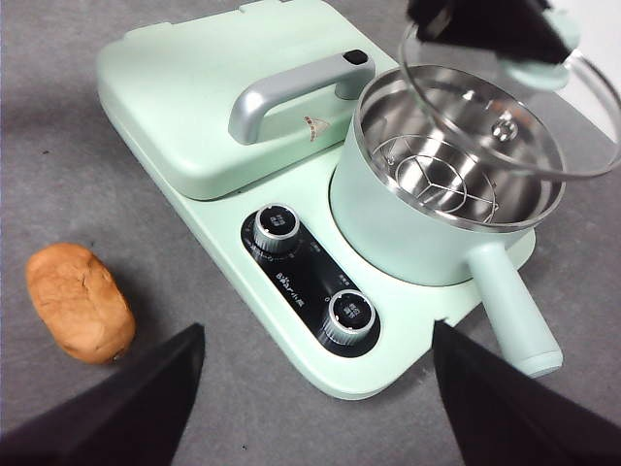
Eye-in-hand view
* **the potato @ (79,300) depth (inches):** 11.4
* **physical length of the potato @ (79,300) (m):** 0.093
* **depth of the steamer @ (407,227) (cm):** 29.2
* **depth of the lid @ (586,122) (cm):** 62.1
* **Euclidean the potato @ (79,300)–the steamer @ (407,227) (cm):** 22.2
